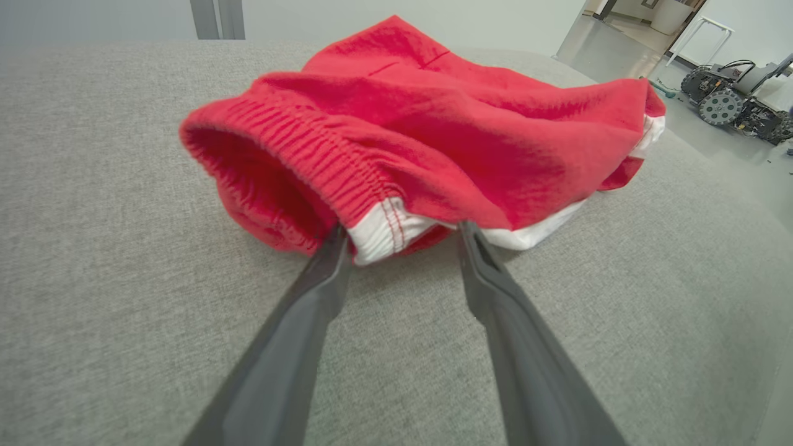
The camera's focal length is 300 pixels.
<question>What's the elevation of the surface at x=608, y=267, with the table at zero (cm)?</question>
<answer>approx. 0.0 cm</answer>
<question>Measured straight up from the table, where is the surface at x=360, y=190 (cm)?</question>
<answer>approx. 5.9 cm</answer>
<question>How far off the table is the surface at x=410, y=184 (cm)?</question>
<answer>approx. 5.8 cm</answer>
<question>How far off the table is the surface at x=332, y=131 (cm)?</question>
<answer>approx. 6.6 cm</answer>
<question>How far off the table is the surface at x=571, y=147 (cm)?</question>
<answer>approx. 5.9 cm</answer>
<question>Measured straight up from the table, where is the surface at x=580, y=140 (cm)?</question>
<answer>approx. 6.0 cm</answer>
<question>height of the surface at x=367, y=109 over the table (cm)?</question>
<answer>approx. 6.3 cm</answer>
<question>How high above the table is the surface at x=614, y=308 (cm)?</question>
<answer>approx. 0.0 cm</answer>
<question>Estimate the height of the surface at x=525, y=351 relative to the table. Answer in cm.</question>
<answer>approx. 6.9 cm</answer>
